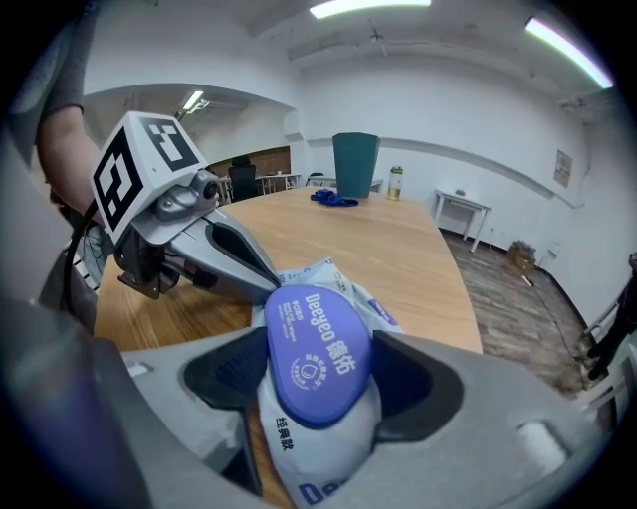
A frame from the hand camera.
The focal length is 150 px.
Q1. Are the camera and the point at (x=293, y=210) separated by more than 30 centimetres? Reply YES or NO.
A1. YES

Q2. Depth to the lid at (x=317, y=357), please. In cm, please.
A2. Depth: 8.5 centimetres.

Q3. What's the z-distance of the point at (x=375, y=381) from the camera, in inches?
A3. That's 3.0 inches.

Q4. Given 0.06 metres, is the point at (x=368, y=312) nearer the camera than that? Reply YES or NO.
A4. NO

